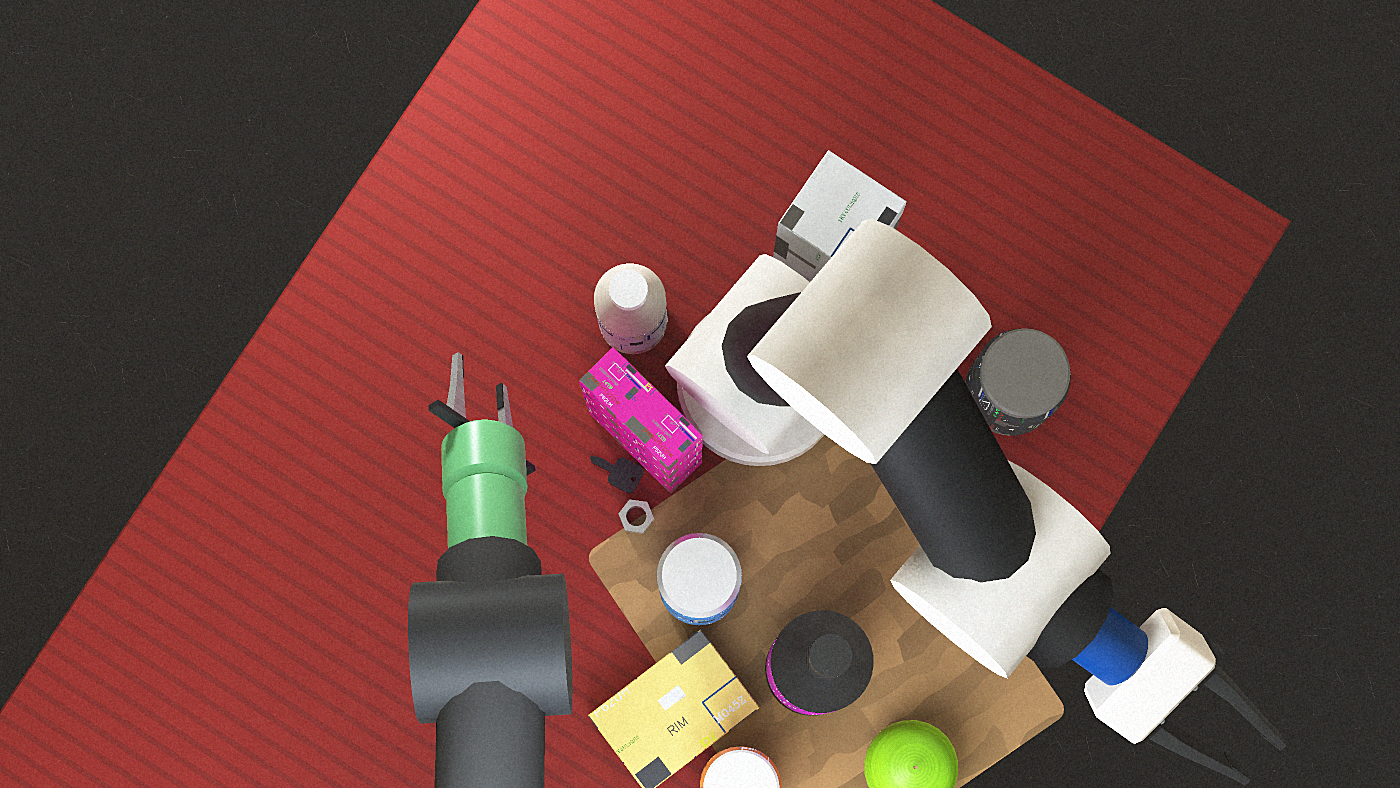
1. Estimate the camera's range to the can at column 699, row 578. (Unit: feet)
~6.3 feet
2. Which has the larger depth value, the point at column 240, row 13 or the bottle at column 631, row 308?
The point at column 240, row 13
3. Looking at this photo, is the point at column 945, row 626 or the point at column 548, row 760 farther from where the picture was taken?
The point at column 548, row 760
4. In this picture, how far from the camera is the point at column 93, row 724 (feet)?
~6.7 feet
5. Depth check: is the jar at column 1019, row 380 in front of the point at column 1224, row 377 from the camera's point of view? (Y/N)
Y
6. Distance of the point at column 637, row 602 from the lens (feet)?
~6.7 feet
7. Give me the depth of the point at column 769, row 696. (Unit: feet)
~6.7 feet
